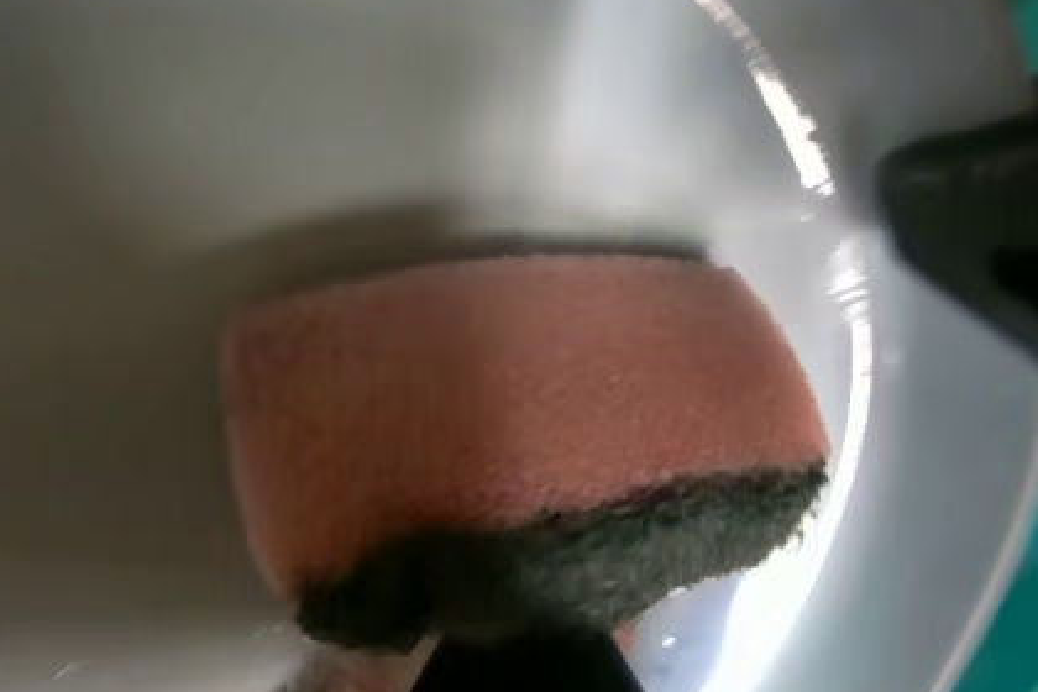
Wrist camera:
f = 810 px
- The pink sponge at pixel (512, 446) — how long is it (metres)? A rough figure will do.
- 0.06 metres
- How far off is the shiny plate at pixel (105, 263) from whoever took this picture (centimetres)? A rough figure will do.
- 7 centimetres
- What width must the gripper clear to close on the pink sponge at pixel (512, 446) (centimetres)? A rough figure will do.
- 3 centimetres
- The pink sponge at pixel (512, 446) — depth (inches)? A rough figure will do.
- 3 inches
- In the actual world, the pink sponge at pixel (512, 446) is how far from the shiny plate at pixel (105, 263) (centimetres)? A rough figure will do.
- 4 centimetres
